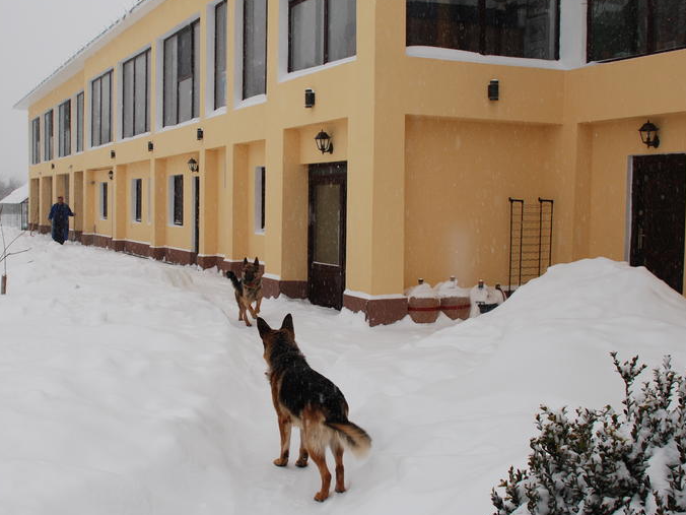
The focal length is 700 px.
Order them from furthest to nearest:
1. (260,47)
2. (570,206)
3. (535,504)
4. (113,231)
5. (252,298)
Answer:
(113,231), (260,47), (570,206), (252,298), (535,504)

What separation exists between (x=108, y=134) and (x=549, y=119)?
1797 centimetres

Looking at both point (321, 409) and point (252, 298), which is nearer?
point (321, 409)

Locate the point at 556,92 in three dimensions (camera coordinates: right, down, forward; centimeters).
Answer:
(344, -267, 1173)

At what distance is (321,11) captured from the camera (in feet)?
38.5

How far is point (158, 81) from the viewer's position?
1980 centimetres

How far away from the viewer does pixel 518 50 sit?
11639 millimetres

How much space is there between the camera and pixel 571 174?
38.5ft

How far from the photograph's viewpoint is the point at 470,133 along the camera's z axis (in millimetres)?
11333

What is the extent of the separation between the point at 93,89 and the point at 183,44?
9242mm

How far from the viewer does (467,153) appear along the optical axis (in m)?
11.3

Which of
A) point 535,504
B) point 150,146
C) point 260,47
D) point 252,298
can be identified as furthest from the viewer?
point 150,146

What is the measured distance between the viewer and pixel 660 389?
8.67 feet

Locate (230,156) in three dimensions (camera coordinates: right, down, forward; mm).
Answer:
(-2491, -2226, 15340)

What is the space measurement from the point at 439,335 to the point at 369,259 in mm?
1985

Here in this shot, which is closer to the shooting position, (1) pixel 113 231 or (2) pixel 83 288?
(2) pixel 83 288

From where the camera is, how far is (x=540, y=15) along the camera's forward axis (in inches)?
467

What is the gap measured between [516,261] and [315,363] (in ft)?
16.7

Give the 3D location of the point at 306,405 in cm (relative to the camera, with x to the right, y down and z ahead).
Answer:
(-23, 94, 446)

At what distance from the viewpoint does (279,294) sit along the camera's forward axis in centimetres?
1252

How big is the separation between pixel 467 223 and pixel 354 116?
8.30 feet

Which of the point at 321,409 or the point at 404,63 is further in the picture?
the point at 404,63

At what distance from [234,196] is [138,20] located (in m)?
9.27
